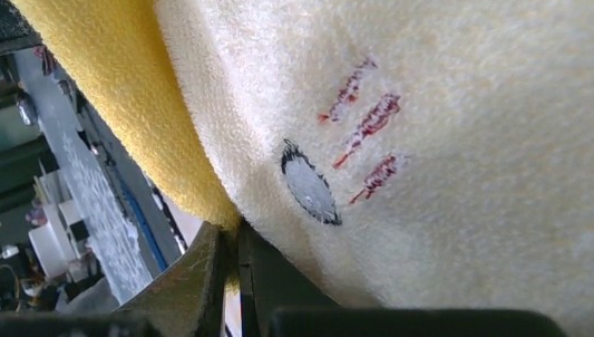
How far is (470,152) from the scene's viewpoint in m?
0.074

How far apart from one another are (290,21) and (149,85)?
0.137ft

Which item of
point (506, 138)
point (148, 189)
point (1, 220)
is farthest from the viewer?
point (1, 220)

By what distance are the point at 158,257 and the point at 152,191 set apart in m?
0.065

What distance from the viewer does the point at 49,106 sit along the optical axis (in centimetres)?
54.1

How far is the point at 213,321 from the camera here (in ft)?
0.260

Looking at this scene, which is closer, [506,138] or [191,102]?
[506,138]

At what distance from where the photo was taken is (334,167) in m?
0.097

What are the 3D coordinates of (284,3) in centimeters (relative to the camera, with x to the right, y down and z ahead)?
(-0.2, -3.0, 8.8)

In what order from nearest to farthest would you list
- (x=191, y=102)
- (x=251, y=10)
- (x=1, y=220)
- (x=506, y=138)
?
1. (x=506, y=138)
2. (x=251, y=10)
3. (x=191, y=102)
4. (x=1, y=220)

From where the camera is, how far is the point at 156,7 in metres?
0.111

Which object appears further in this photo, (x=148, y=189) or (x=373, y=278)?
(x=148, y=189)

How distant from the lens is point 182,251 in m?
0.275

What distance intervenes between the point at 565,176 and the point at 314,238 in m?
0.058

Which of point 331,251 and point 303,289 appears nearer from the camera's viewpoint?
point 303,289

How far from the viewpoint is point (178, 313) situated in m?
0.074

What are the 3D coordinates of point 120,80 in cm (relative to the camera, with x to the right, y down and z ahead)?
(-4.2, -2.1, 10.9)

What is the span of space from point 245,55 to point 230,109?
1.5 centimetres

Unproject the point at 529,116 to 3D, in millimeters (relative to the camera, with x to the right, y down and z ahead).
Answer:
(30, -7, 66)

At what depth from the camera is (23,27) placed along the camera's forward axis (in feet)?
0.373

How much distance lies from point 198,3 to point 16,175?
557.6 centimetres

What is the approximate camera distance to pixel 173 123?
11.7cm

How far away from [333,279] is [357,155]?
0.114 ft
